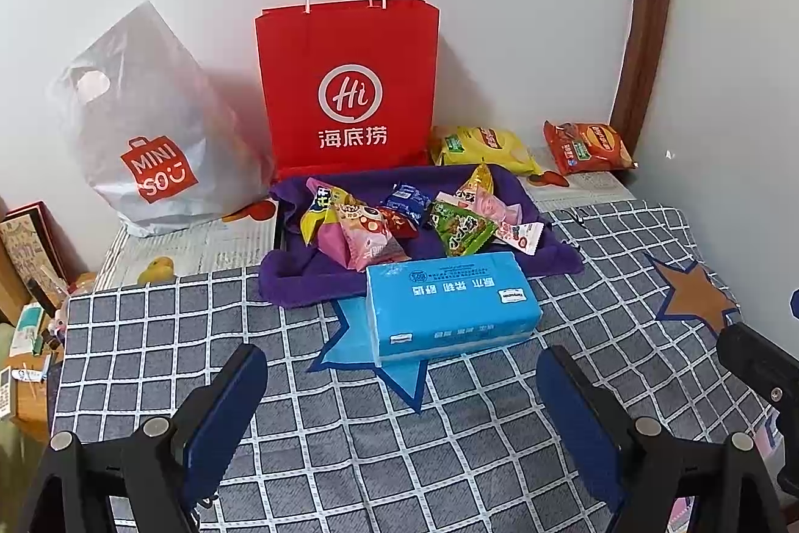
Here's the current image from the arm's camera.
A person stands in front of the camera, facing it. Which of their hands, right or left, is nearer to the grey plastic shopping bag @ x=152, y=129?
Right.
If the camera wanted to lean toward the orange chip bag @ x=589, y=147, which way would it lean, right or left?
Right.
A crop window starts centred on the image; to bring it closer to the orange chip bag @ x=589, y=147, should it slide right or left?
Right.
